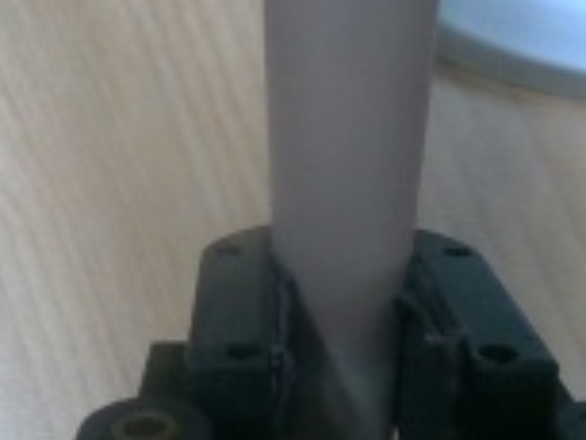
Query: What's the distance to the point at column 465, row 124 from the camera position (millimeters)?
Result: I'd estimate 170 millimeters.
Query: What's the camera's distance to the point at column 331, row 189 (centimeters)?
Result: Maybe 8.1 centimeters.
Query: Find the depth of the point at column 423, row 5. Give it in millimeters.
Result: The camera is 73 millimeters from the point at column 423, row 5.
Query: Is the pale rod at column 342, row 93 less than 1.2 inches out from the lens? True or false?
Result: false
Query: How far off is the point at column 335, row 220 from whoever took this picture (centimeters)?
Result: Close to 8.3 centimeters.
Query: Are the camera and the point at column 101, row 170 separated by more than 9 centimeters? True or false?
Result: true
